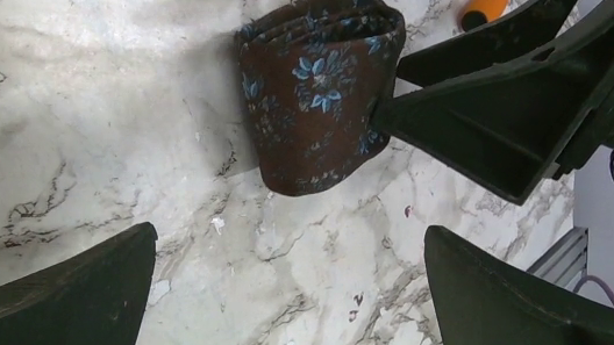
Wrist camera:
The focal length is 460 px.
**What's the left-right separation from the fingertips to the looped fabric at (318, 58)?**
Right 1.0 centimeters

**how much to nudge the hand left or right for the orange-handled screwdriver at (485, 8)**
Right 15.1 centimeters

**How far in front of the tool tip does the looped fabric at (318, 58) sit along the gripper's axis, ignoring sideways offset?**
7.5 centimeters

**Please estimate how far the orange-handled screwdriver at (485, 8) lies ahead of the gripper tips along its pointing axis.**
26.2 centimeters

